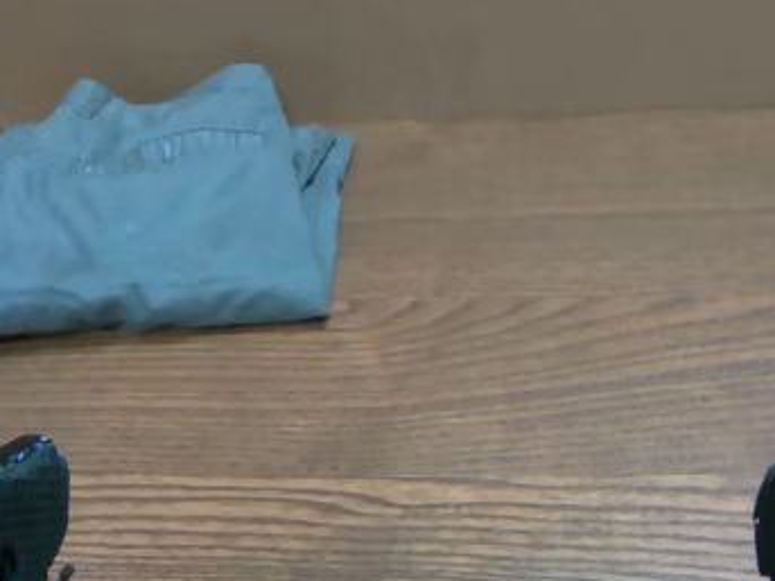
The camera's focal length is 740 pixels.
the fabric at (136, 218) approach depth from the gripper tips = 322mm
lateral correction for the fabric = left
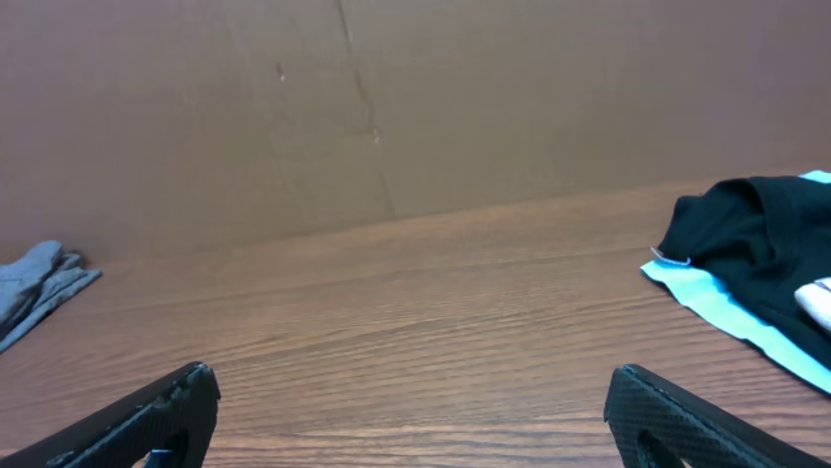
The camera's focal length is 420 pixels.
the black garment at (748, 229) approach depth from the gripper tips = 266mm
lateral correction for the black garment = right
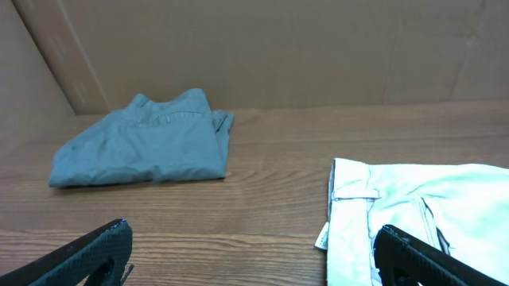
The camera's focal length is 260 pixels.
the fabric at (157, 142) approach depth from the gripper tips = 322mm
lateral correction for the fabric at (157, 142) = left
